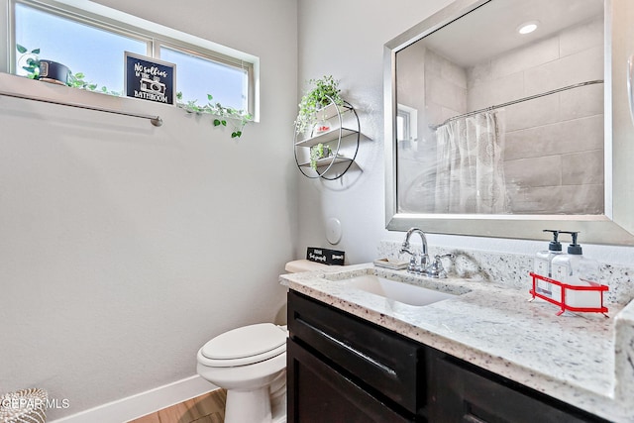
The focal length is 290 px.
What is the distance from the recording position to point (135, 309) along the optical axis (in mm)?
1599

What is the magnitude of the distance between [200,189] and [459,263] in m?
1.46

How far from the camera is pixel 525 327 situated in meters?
0.63

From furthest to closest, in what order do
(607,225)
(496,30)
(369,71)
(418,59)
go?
1. (369,71)
2. (418,59)
3. (496,30)
4. (607,225)

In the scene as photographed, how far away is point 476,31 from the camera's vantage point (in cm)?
110

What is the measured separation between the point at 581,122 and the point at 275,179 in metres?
1.62

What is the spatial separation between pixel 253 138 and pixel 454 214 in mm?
1364

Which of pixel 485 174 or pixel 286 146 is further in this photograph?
pixel 286 146

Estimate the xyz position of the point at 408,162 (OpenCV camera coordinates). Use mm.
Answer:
(424, -225, 1351)

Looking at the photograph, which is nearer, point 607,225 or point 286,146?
point 607,225

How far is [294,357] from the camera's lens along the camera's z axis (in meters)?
1.06

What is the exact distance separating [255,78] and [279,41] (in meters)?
0.34

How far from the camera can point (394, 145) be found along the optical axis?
1396 mm

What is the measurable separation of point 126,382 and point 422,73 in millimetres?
2158

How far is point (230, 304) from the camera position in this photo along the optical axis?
6.21 feet

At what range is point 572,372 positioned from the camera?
0.45 m

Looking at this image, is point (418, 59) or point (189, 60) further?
point (189, 60)

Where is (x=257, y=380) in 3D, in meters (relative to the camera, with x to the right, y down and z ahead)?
(-0.27, 0.76, 1.31)

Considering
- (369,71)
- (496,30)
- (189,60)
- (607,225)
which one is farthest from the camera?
(189,60)

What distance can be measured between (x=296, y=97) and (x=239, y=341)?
1684 mm

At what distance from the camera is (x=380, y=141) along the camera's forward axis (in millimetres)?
1501

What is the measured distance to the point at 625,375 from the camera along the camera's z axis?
384 mm

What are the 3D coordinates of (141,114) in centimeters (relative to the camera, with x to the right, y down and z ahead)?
(-95, -52, 157)
